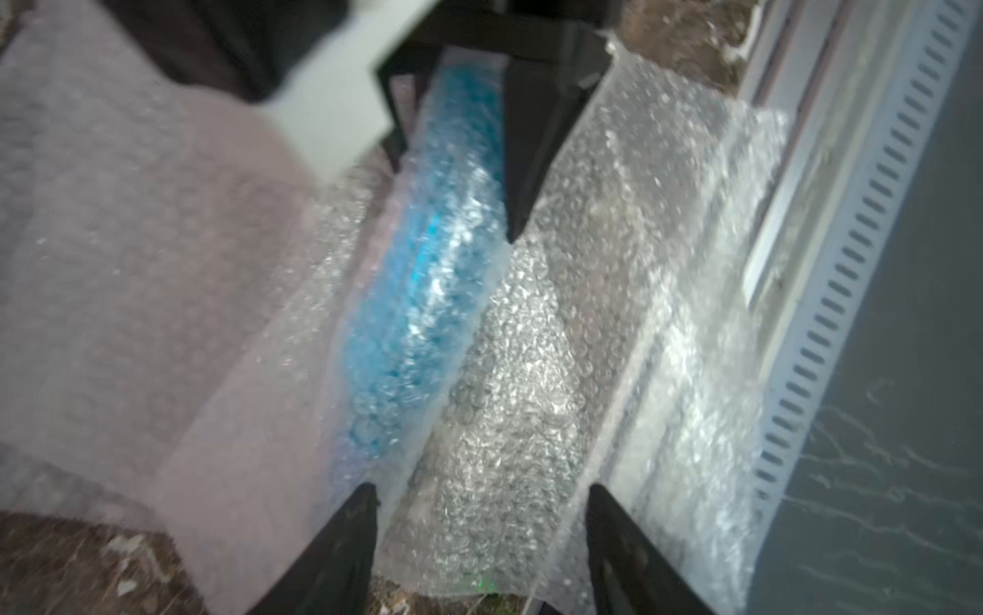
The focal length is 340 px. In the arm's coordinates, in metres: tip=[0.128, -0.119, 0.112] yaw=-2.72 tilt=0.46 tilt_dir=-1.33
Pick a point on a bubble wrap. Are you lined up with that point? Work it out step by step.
Bubble wrap: pixel (605, 387)
Going straight down, the gripper lands at: (465, 398)
Gap right in the image ≈ 0.084 m
Gap up in the image ≈ 0.004 m
Image right, in the arm's axes = (cos(yaw), sin(yaw)) = (cos(-2.72), sin(-2.72)) = (-0.912, -0.409)
Image up, in the arm's axes = (-sin(yaw), cos(yaw)) = (0.409, -0.912)
Move = gap right · image right + gap up · image up = 0.084 · (-0.912, -0.409) + 0.004 · (0.409, -0.912) = (-0.075, -0.038) m
New position = tip + move = (0.128, -0.119) + (-0.075, -0.038) = (0.053, -0.157) m
Distance to move = √((-0.075)² + (-0.038)²) = 0.084 m
Lined up (within 0.02 m)? 0.084 ≥ 0.02, so no
